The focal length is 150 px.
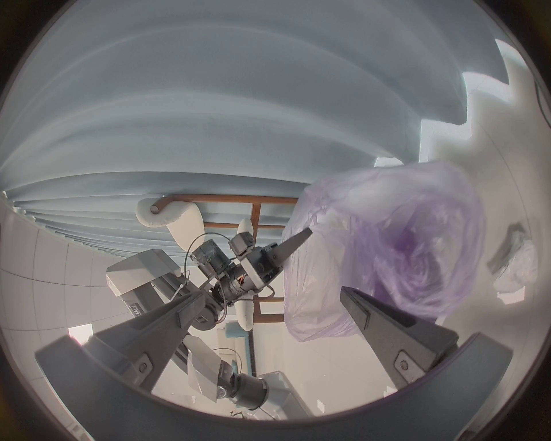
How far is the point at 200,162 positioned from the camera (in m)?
0.320

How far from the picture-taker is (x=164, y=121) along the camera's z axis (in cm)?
24.7

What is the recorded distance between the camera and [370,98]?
195 mm

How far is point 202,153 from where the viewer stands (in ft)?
1.014

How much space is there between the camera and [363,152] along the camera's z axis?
1.314 ft

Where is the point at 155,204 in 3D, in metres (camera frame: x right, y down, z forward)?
(-0.322, -0.044, 0.332)

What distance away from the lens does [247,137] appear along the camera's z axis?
31.6cm

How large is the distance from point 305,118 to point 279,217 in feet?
1.953

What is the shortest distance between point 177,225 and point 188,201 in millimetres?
232

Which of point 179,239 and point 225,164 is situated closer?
point 225,164

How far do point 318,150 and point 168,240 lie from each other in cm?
95.8

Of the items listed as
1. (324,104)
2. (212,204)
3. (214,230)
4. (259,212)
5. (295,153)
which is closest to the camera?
(324,104)

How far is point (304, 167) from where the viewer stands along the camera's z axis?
393 mm

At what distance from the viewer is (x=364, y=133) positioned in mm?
222

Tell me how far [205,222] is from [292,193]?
1.507 ft

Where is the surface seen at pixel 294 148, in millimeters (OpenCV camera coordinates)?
(51, -186, 359)

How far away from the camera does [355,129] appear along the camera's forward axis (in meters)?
0.216

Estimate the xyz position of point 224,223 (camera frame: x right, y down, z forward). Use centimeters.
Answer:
(-25.8, 1.5, 73.6)

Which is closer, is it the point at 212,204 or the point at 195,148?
the point at 195,148

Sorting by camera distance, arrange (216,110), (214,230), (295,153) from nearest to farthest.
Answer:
(216,110) < (295,153) < (214,230)

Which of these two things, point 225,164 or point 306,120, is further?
point 225,164

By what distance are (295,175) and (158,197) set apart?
0.458 meters

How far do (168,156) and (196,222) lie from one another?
36.5cm
